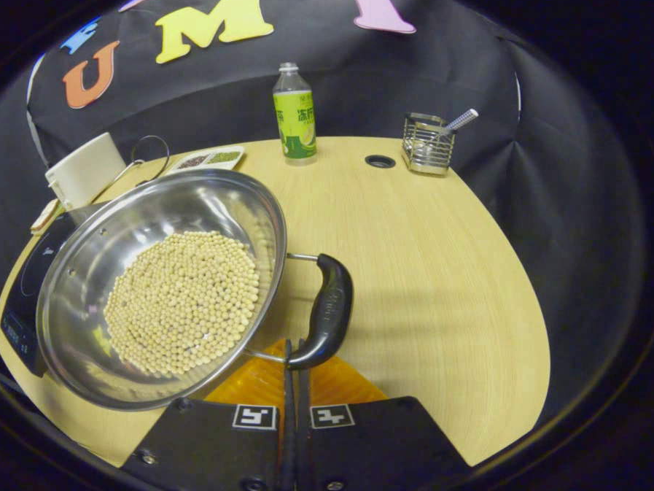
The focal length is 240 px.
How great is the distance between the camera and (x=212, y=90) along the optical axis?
0.45m

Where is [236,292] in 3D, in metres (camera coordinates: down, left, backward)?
(0.047, 0.077, -0.189)

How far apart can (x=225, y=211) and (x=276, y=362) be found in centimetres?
18.3

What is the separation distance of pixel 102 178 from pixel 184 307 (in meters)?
0.56

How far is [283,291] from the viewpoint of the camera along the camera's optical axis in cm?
21.1

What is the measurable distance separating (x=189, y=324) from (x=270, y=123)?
60.4cm

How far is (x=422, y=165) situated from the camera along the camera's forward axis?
0.35 meters

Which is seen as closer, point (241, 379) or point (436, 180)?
point (241, 379)

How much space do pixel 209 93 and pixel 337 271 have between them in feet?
2.21

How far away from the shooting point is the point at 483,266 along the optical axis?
22.4 centimetres

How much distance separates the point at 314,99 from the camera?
0.52 metres

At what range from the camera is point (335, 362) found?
0.11 meters

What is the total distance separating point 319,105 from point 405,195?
420 millimetres

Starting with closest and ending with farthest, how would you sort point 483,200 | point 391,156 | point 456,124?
1. point 456,124
2. point 391,156
3. point 483,200

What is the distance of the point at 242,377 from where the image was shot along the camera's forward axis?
3.59 inches

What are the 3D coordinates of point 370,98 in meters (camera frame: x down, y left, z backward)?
(-0.443, -0.134, -0.510)

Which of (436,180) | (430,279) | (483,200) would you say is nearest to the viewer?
(430,279)

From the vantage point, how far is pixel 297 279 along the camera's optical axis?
22.1cm

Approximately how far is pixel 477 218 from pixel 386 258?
0.17 m

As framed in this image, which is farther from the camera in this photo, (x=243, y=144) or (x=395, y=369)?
(x=243, y=144)

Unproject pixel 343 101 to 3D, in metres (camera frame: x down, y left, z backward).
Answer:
(-0.436, -0.060, -0.518)

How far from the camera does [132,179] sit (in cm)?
41.8

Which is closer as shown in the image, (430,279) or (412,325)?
(412,325)
